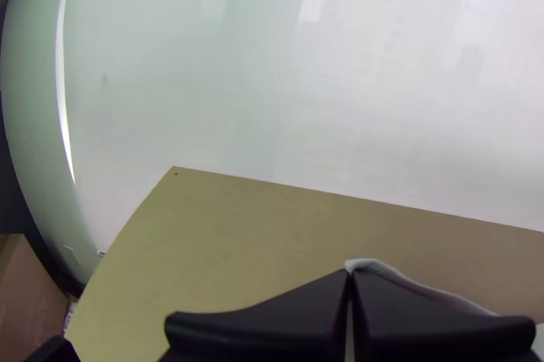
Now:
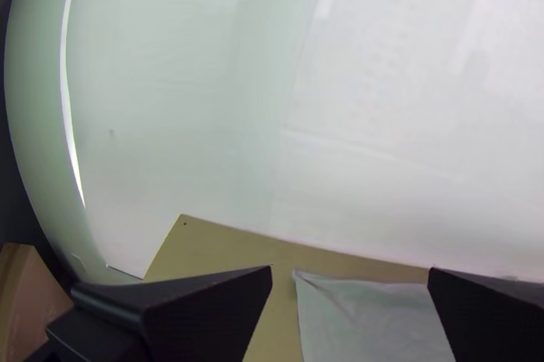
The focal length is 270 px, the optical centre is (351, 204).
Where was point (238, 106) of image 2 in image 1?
[237, 33]
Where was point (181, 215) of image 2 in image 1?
[173, 167]
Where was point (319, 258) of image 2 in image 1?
[329, 203]
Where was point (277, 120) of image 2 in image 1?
[279, 43]
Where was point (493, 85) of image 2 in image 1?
[496, 8]
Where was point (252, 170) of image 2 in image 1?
[252, 102]
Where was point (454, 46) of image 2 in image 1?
out of view
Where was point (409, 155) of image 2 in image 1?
[422, 77]
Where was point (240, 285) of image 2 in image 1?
on the gripper
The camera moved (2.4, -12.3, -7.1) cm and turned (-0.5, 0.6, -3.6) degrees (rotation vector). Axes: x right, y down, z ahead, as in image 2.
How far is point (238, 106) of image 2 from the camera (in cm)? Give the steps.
In image 1: (237, 33)
Lens distortion: too large to triangulate
Estimated depth ~ 40.7 cm
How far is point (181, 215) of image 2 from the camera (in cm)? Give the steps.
In image 1: (173, 167)
Lens distortion: too large to triangulate
Estimated depth ~ 51.6 cm
